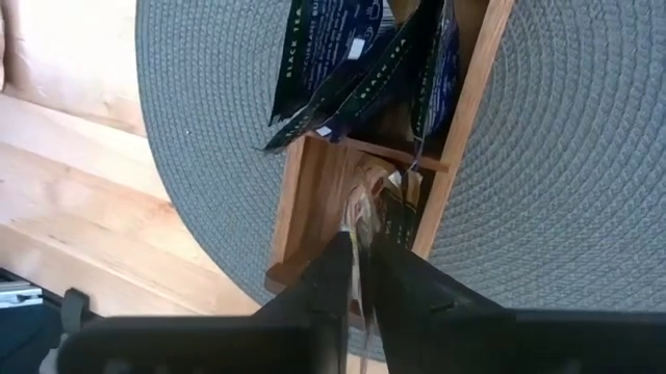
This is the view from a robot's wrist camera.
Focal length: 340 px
Question: Project the fingertip-to-dark sachet seen at (336, 27) vector onto the approach axis: how long is it?
[A] 7.4 cm [B] 4.0 cm
Answer: [B]

Question: For the dark sachet seen at (336, 27), what's the left/right correction for the gripper?
Answer: Left by 0.8 cm

Question: For the tool to point directly at the dark sachet seen at (336, 27), does it move up or down in the camera picture?
[A] down [B] up
Answer: [B]

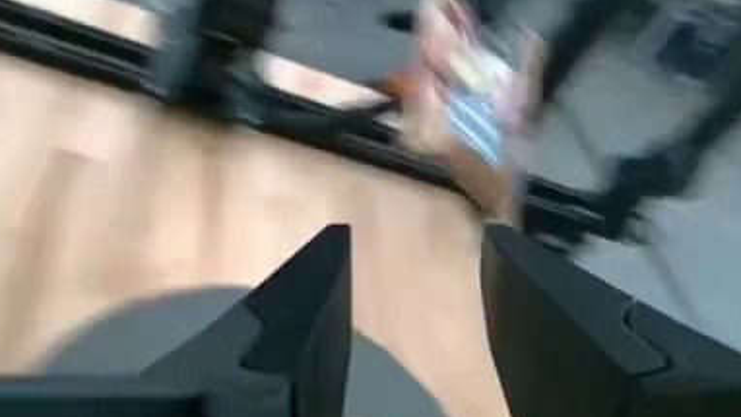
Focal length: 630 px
Question: Project the fingertip-to-packet seen at (476, 63) vector onto the approach axis: how long is it?
[A] 6.6 cm [B] 13.8 cm [C] 9.5 cm [D] 20.0 cm
Answer: [C]

Question: For the packet seen at (476, 63), what's the left/right correction for the gripper?
[A] left by 2.5 cm [B] right by 2.5 cm
Answer: [B]

Question: For the tool to point directly at the packet seen at (476, 63), does it move up or down in the camera picture?
[A] down [B] up
Answer: [B]

